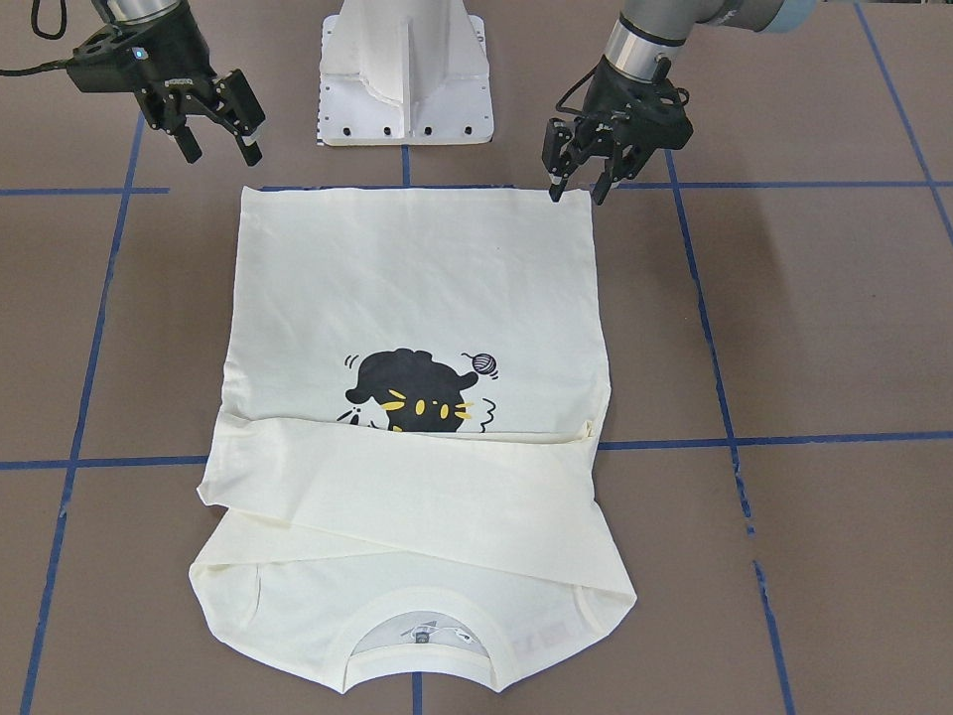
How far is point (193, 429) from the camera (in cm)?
83.9
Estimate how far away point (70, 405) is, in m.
0.841
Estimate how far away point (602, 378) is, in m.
0.881
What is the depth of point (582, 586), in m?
0.767
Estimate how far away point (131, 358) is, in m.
0.872
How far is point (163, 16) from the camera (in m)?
0.659
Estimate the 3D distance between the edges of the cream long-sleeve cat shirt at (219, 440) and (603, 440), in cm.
45.8
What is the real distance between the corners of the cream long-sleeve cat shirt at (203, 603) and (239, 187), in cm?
56.0
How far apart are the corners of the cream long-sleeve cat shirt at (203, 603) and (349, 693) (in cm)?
18.7
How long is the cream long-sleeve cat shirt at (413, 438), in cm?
65.6
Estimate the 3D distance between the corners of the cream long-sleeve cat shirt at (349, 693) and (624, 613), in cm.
31.1
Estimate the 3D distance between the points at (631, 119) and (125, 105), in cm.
77.0
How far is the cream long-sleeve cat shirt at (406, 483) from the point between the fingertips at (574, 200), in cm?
41.4
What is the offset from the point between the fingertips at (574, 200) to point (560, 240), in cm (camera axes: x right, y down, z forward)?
-0.4, 3.6, 9.3
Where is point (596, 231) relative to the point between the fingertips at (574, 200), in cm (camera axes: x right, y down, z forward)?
4.8, 2.2, 9.9
